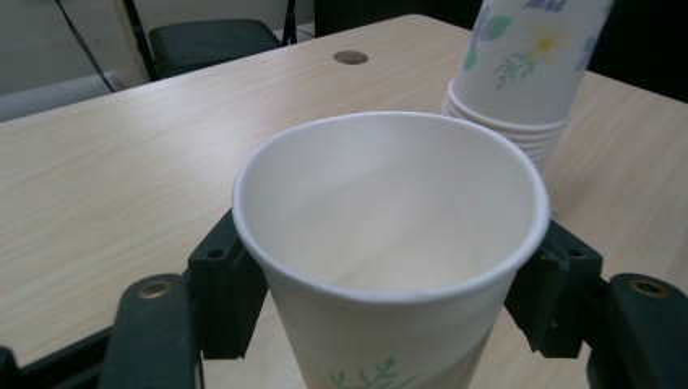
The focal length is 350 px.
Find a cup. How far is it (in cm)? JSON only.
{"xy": [390, 213], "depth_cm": 10.4}
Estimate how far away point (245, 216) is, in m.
0.071
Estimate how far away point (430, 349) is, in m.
0.060
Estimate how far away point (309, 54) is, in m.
0.495
